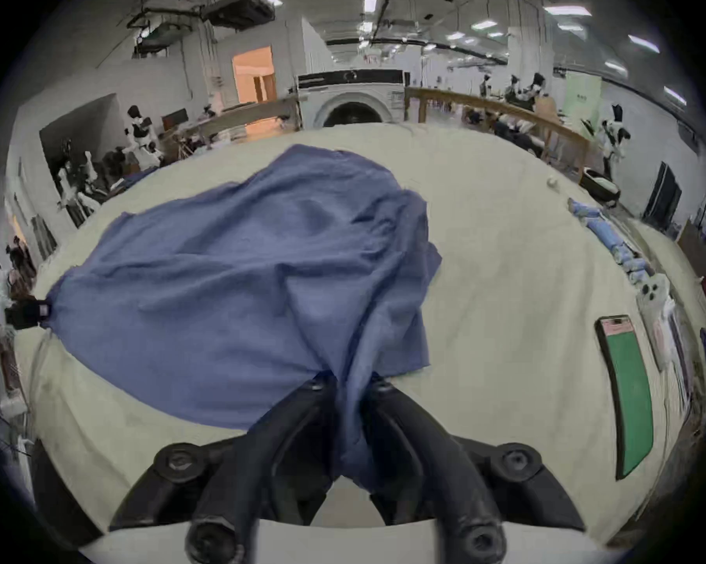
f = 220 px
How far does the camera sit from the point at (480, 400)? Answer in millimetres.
About 109 millimetres
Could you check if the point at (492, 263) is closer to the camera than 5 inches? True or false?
False
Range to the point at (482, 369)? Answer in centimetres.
About 12.2 centimetres
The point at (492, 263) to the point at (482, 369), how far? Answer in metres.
About 0.106 metres
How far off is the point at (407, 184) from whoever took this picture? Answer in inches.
About 11.6 inches
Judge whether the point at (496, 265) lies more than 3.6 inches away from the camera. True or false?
True
